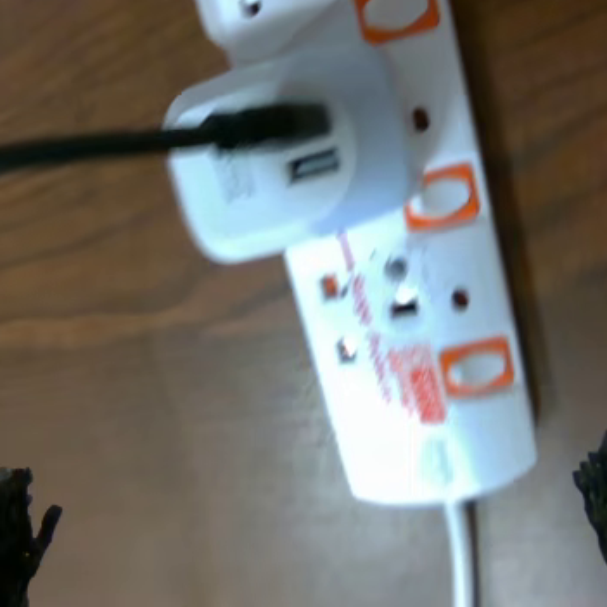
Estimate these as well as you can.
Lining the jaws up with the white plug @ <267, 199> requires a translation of 0.006 meters left and 0.032 meters up.
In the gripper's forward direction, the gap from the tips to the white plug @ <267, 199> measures 0.073 meters.
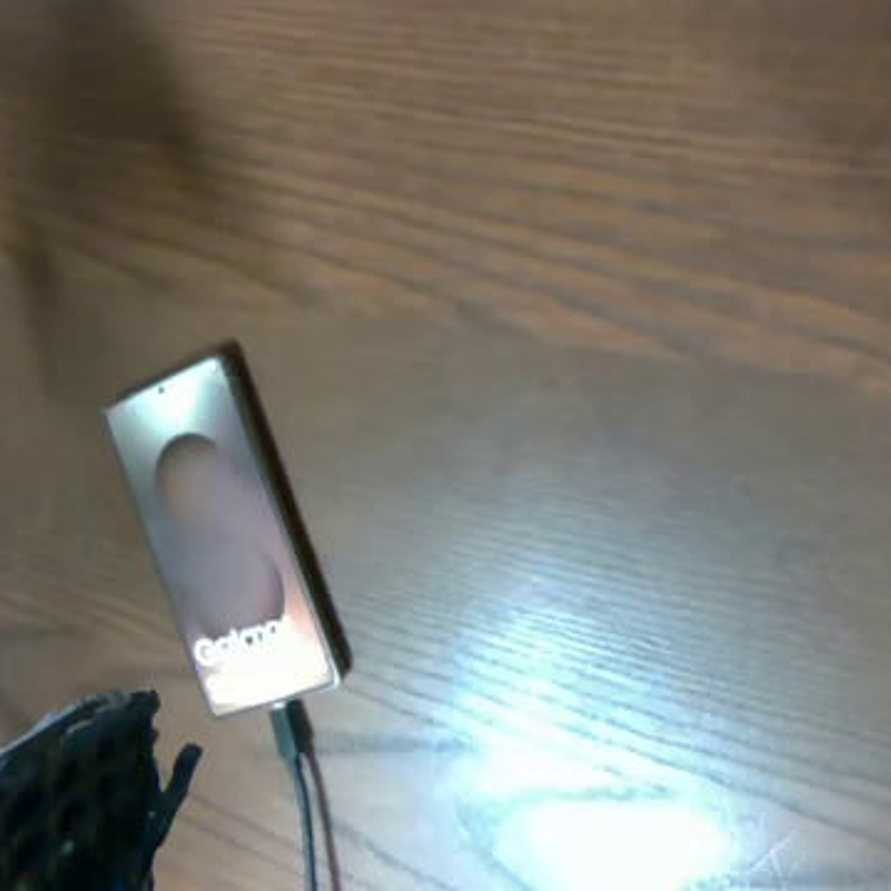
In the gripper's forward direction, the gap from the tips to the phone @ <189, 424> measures 0.271 meters.
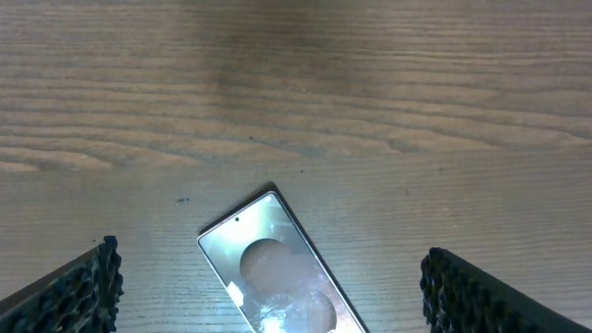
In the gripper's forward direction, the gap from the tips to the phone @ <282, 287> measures 0.126 meters.
